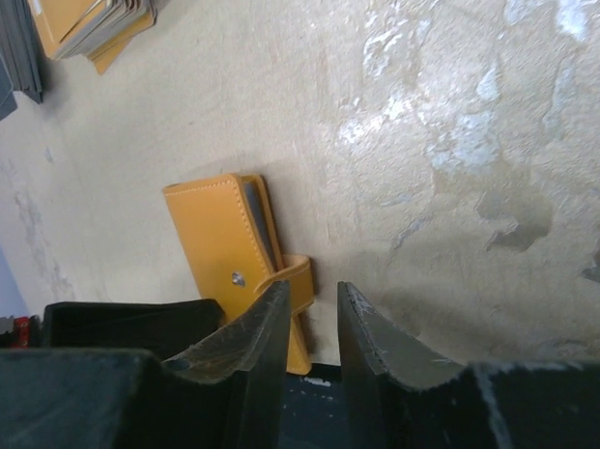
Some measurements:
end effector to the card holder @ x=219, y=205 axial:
56 millimetres.
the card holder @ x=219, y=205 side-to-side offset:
43 millimetres left.
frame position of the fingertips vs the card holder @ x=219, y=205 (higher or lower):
Lower.
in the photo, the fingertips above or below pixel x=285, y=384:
Above.
